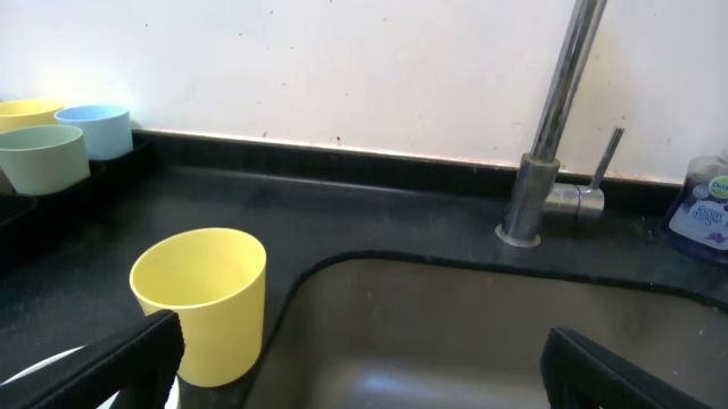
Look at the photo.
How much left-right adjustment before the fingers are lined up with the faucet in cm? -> 18.5 right
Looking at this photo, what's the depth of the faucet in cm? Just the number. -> 36.0
